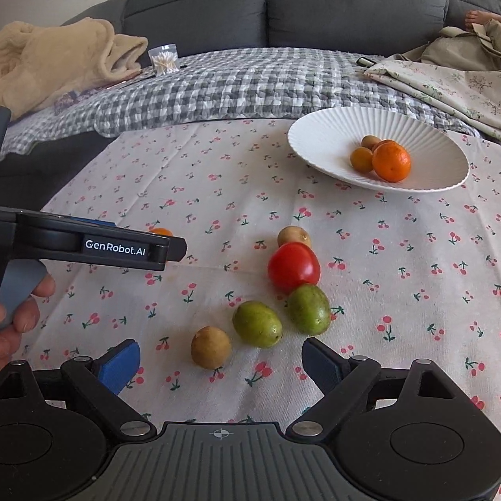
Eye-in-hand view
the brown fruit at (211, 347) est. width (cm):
2.6
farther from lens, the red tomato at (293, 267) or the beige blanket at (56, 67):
beige blanket
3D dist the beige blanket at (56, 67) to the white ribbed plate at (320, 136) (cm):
110.9
